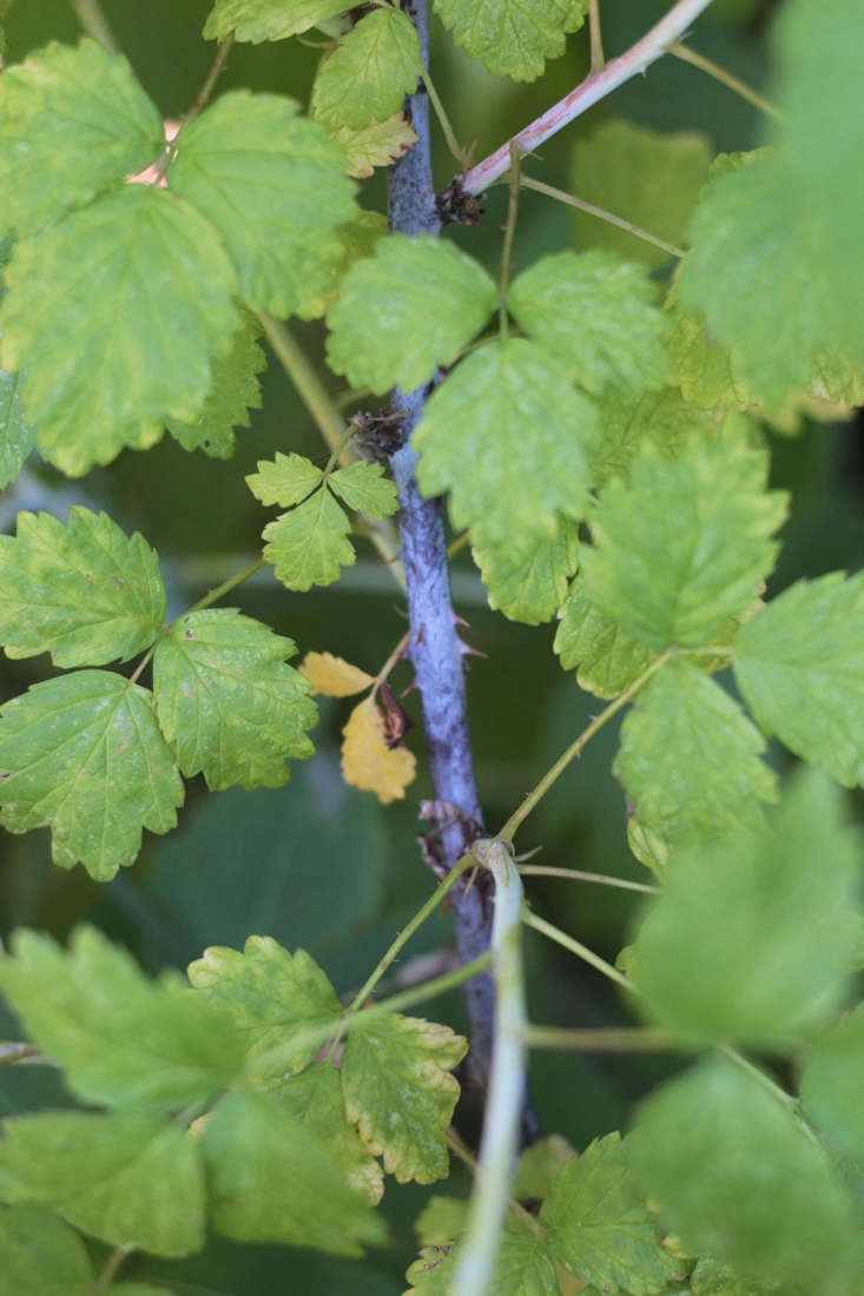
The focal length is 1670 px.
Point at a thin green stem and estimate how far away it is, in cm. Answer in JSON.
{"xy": [508, 243], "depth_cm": 39.1}
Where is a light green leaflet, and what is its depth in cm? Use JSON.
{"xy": [756, 927], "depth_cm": 31.9}
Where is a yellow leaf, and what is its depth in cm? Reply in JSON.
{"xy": [375, 755], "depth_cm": 49.7}
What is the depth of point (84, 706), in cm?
44.9
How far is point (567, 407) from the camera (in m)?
0.376
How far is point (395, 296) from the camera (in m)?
0.379
